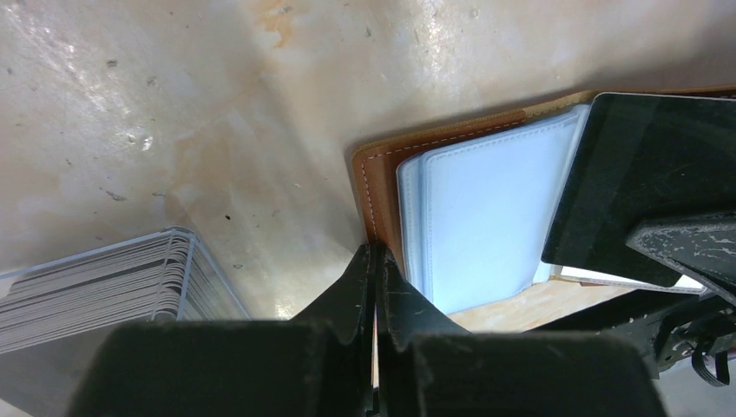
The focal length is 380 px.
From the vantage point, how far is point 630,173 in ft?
0.44

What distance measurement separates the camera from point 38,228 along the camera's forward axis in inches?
4.35

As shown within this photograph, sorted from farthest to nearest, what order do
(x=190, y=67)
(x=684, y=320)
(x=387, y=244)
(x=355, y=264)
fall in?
(x=684, y=320), (x=387, y=244), (x=355, y=264), (x=190, y=67)

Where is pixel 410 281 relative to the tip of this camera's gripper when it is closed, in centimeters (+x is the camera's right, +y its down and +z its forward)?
(1.5, 1.1, 0.7)

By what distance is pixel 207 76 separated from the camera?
9.5 cm

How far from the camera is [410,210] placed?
133 millimetres

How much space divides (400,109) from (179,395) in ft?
0.33

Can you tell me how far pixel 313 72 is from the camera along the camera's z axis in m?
0.10

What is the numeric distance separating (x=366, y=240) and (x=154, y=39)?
0.09 meters

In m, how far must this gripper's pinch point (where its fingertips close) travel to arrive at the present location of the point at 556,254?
0.08

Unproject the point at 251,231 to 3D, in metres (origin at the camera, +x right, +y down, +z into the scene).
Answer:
(-0.043, 0.008, 0.130)

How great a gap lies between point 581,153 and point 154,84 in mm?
136

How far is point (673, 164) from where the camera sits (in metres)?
0.13

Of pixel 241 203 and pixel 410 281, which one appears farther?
pixel 410 281

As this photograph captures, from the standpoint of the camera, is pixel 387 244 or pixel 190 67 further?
pixel 387 244

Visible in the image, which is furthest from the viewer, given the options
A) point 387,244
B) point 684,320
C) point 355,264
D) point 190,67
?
point 684,320

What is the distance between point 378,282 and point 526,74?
0.259 ft

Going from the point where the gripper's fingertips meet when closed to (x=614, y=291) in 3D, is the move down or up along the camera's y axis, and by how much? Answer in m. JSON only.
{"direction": "down", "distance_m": 0.031}

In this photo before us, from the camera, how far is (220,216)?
0.405 ft

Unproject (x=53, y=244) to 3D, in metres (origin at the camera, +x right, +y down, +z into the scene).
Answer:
(-0.100, 0.011, 0.115)

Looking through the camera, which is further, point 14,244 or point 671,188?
point 671,188

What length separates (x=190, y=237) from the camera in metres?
0.12

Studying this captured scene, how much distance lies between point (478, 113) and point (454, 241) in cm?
5.1

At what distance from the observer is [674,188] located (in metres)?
0.13

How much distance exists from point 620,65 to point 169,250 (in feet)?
0.52

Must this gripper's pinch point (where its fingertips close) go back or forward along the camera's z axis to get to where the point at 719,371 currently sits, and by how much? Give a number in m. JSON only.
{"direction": "forward", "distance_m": 0.125}

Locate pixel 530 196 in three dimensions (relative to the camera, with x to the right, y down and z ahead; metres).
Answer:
(0.060, -0.005, 0.143)
